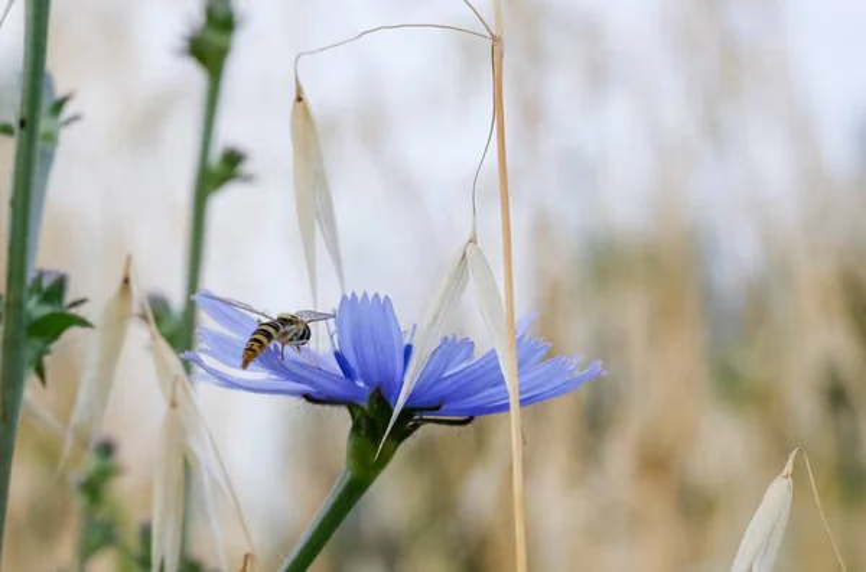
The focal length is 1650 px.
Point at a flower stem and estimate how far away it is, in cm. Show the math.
Position in the image: (198, 233)
Opposite edges: (181, 549), (207, 20)
Size in the image = √((207 − 181)² + (549 − 20)²) = 530 px
Real size ≈ 6.4 cm
Distance from the camera = focal length × real size ÷ size in the image = 1650 × 6.4 ÷ 530 = 19.9 cm
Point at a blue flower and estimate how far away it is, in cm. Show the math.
Position in the image: (380, 363)
Opposite edges: (184, 354), (599, 374)
Size in the image = √((599 − 184)² + (374 − 354)²) = 415 px
Real size ≈ 3.6 cm
Distance from the camera = focal length × real size ÷ size in the image = 1650 × 3.6 ÷ 415 = 14.3 cm
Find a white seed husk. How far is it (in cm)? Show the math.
Position in the image: (312, 192)
Opposite edges: (298, 83), (315, 305)
Size in the image = √((315 − 298)² + (305 − 83)²) = 223 px
Real size ≈ 2.0 cm
Distance from the camera = focal length × real size ÷ size in the image = 1650 × 2.0 ÷ 223 = 14.8 cm
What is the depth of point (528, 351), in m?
0.148
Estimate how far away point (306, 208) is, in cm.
14.6
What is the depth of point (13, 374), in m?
0.144
